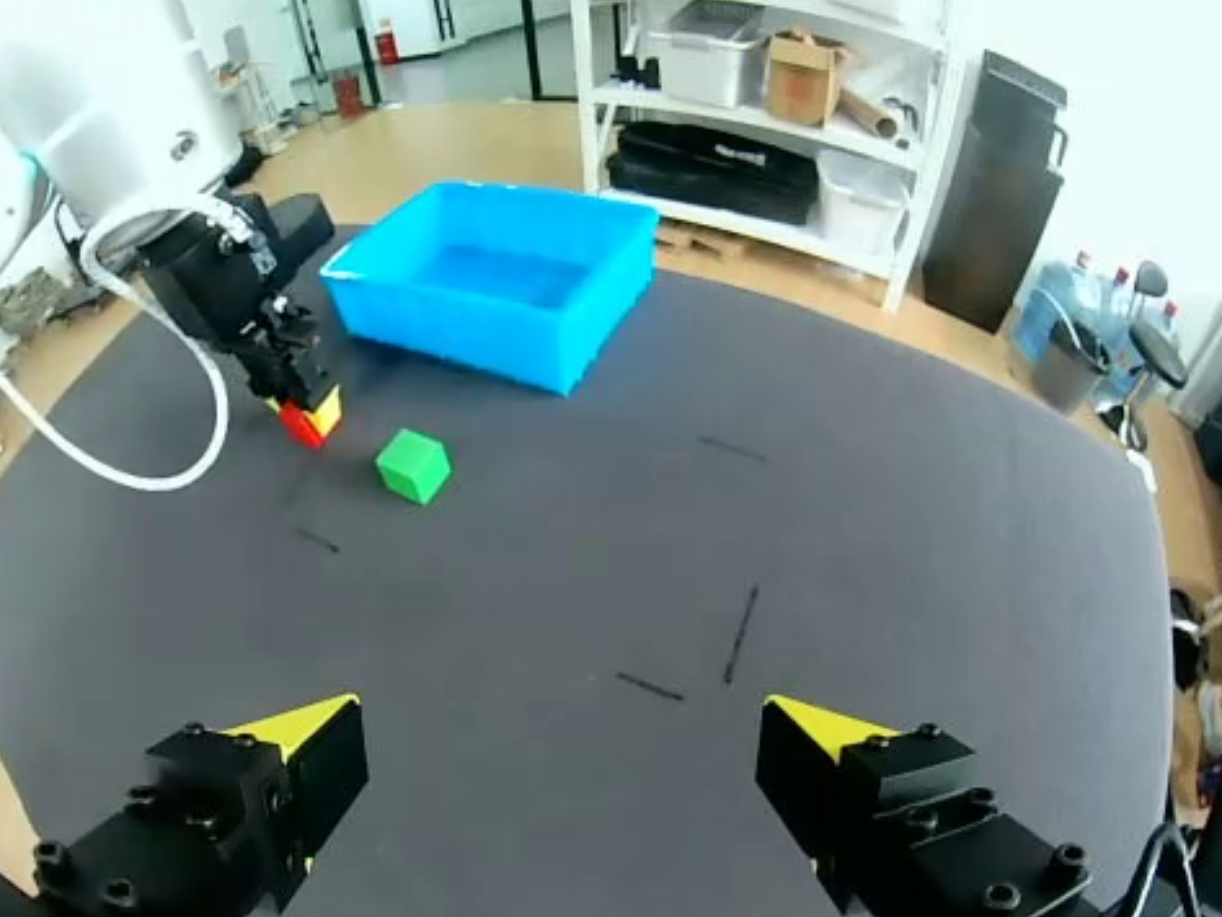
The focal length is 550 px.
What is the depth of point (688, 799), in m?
0.233
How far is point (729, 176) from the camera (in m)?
1.434
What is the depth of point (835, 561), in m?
0.294
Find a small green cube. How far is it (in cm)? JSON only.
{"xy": [412, 463], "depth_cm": 31.7}
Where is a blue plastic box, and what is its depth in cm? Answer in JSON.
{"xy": [510, 282], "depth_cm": 45.0}
